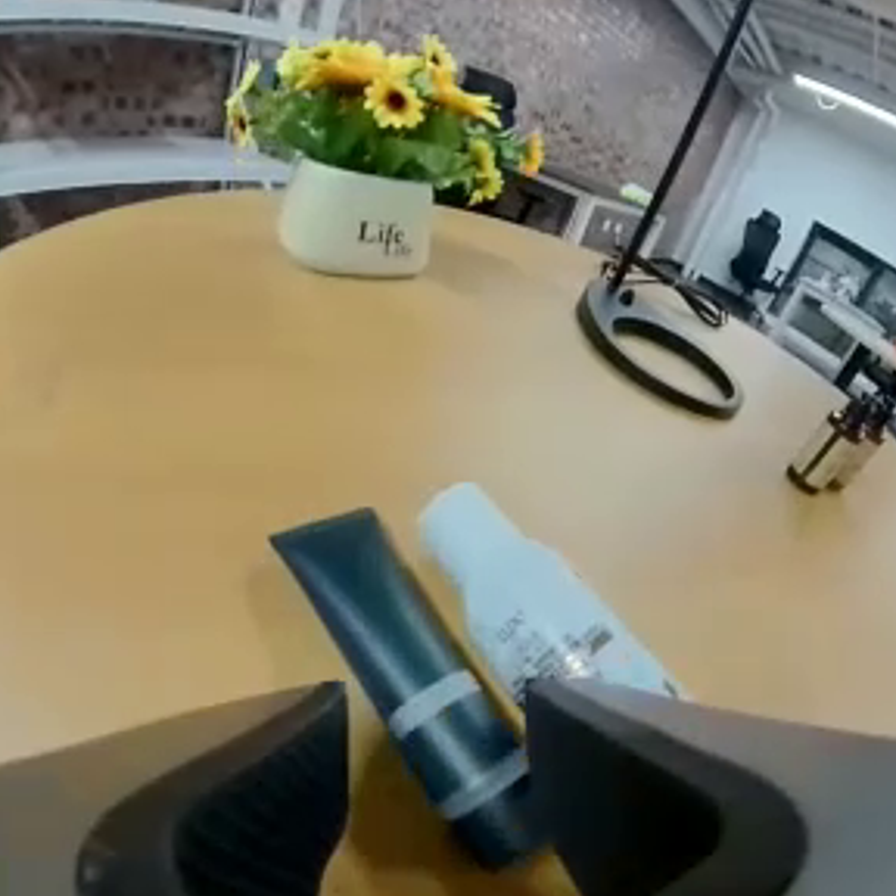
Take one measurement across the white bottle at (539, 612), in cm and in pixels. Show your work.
Actual size: about 3.6 cm
Endpoints: (487, 665), (577, 575)
Apparent size = sqrt((577 - 487)^2 + (665 - 575)^2) = 127 px
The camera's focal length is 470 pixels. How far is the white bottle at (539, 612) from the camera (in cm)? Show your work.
Depth = focal length * actual size / apparent size = 470 * 3.6 / 127 = 13.3 cm
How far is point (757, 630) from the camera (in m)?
0.18
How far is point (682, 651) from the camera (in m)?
0.16
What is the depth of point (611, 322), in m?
0.39
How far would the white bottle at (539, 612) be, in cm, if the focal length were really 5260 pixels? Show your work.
Depth = focal length * actual size / apparent size = 5260 * 3.6 / 127 = 149.1 cm
